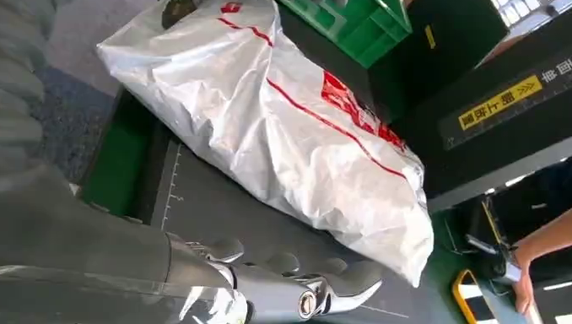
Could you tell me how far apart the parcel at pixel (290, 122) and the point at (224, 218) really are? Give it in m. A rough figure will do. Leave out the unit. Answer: 0.10
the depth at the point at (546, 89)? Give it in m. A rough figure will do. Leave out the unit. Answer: 0.39
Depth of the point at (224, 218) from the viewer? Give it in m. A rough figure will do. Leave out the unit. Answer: 0.30
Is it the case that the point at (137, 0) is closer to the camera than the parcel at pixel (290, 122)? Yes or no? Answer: no
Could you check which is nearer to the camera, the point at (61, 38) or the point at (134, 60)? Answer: point at (134, 60)
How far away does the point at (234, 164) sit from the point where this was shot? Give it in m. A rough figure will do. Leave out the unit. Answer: 0.29
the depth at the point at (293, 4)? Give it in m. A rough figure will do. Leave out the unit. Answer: 0.64
